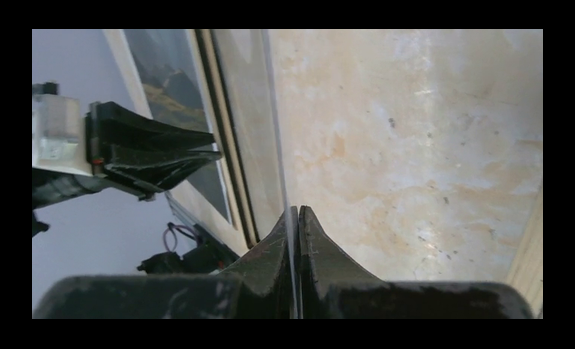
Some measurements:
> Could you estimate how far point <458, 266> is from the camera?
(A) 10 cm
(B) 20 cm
(B) 20 cm
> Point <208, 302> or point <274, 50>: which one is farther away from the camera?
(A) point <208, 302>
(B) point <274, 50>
(B) point <274, 50>
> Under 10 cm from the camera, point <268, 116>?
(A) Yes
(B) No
(B) No
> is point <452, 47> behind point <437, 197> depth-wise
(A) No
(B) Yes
(A) No
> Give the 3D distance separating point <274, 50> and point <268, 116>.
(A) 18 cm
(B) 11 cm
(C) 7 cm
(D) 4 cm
(C) 7 cm
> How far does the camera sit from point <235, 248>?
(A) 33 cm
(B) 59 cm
(B) 59 cm
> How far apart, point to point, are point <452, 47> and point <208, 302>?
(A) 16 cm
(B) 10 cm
(A) 16 cm
